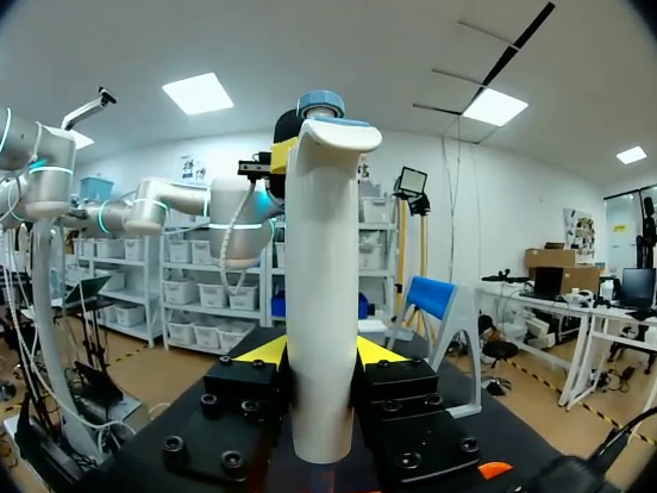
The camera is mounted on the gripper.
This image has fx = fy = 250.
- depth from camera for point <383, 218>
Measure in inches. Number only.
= 88.1
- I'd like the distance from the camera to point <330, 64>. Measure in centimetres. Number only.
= 170.1
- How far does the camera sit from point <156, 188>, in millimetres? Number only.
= 654
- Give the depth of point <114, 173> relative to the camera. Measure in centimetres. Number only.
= 278.2
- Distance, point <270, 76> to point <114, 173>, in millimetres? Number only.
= 3041
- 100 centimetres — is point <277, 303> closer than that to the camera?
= nope
